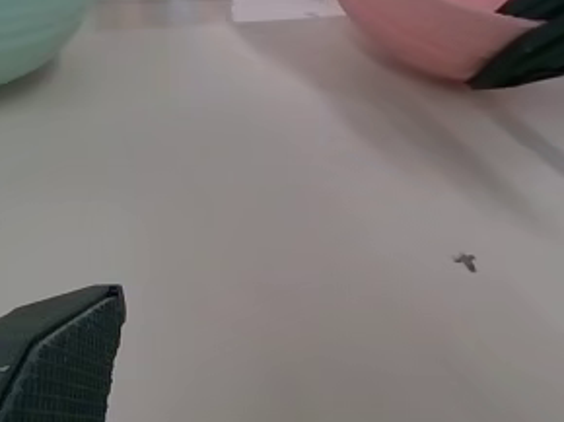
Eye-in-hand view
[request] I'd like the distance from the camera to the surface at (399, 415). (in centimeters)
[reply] 18.4 cm
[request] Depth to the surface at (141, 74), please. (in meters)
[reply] 0.319 m
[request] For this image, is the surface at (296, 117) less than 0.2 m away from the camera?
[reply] no
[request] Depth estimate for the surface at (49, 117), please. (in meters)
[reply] 0.277 m
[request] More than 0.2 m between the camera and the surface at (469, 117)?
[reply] yes
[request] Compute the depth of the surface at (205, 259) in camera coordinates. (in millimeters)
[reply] 225 mm
